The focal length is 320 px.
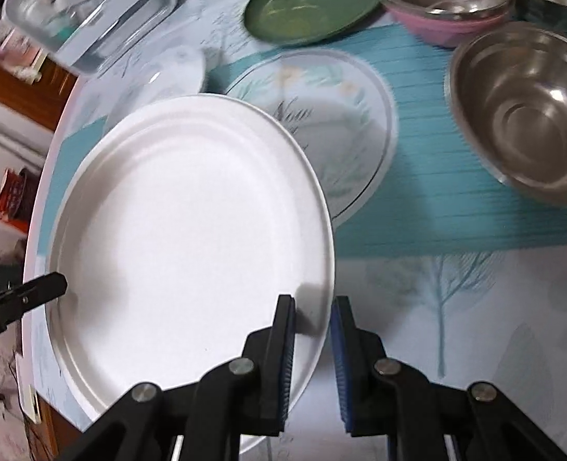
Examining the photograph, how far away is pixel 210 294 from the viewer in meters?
0.173

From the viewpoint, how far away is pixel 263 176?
0.505 ft

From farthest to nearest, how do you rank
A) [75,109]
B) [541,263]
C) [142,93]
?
[75,109] > [142,93] > [541,263]

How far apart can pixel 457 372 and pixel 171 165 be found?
0.758ft

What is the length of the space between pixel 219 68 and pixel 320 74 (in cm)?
13.5

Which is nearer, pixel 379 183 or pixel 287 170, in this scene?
pixel 287 170

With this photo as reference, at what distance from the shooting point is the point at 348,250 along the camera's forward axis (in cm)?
22.5

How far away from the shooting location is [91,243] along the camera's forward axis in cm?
21.6

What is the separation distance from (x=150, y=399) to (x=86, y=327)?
0.178 metres

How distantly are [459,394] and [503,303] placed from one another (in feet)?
0.468

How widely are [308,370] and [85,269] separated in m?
0.191

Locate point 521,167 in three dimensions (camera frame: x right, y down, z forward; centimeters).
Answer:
(16.9, -4.5, 17.7)

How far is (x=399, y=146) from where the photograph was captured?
0.740ft

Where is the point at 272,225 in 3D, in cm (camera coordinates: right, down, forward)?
(-0.5, -0.3, 15.4)

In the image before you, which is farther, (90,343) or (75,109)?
(75,109)

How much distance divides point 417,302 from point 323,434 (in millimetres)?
120

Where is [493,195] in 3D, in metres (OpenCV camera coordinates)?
(0.147, -0.024, 0.187)

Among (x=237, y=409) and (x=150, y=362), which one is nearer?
(x=237, y=409)

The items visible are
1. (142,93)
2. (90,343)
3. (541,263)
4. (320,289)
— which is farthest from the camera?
(142,93)

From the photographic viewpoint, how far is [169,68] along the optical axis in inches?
14.23

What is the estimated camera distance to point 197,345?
0.562 ft

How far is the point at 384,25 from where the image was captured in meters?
0.258

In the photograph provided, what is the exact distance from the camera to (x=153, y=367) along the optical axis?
17.9 cm
